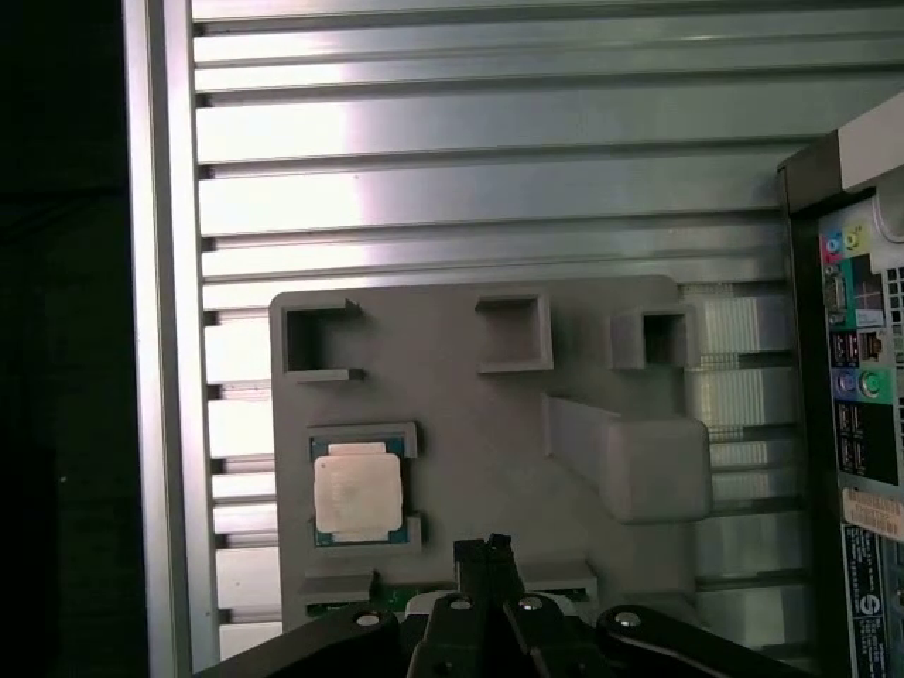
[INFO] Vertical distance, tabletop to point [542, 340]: 4.5 centimetres
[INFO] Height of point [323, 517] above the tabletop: 2.2 centimetres
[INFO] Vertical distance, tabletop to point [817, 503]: 1.6 centimetres
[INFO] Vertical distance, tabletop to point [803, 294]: 1.8 centimetres
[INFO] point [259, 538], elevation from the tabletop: 0.0 centimetres
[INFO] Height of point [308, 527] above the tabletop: 1.8 centimetres
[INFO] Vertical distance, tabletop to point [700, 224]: 0.0 centimetres
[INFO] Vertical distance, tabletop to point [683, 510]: 14.6 centimetres
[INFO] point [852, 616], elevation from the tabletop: 1.7 centimetres
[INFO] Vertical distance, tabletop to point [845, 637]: 1.6 centimetres
